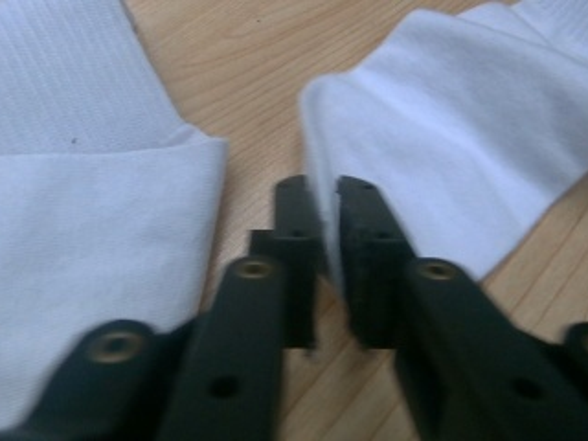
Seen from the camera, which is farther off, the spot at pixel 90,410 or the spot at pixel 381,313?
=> Probably the spot at pixel 381,313.
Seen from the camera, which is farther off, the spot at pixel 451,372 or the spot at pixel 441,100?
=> Probably the spot at pixel 441,100.
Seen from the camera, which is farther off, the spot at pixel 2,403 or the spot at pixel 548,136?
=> Probably the spot at pixel 548,136.
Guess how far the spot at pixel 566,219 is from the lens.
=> It's roughly 0.129 m from the lens.
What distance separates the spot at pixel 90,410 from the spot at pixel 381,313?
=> I get 0.055 m.
